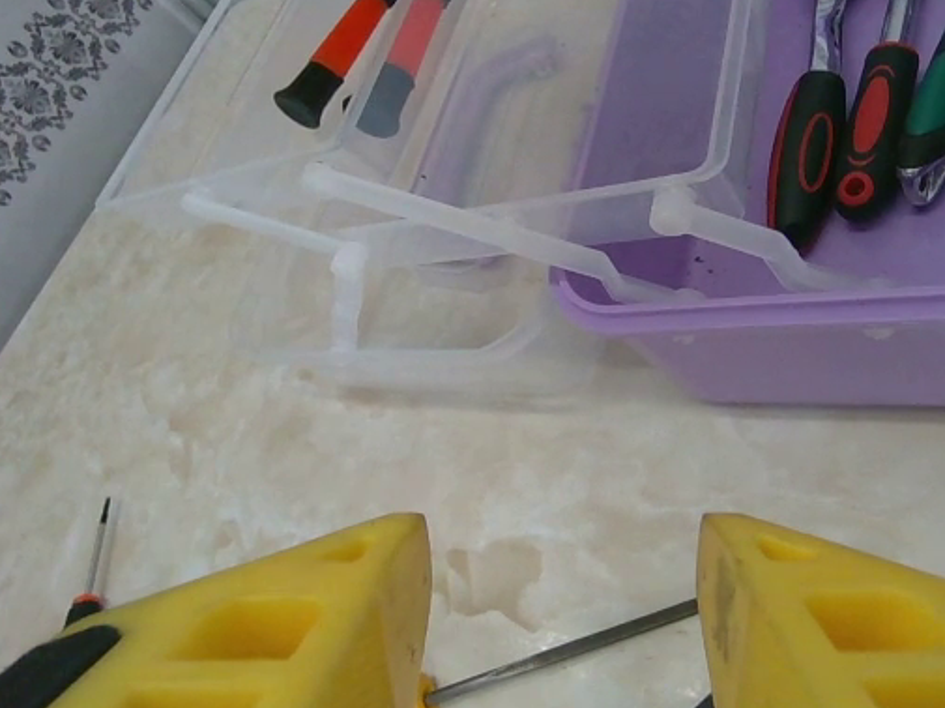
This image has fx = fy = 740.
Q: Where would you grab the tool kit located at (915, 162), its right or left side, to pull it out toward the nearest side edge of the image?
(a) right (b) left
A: a
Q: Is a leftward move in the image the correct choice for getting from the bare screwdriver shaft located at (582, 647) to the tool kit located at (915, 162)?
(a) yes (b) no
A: b
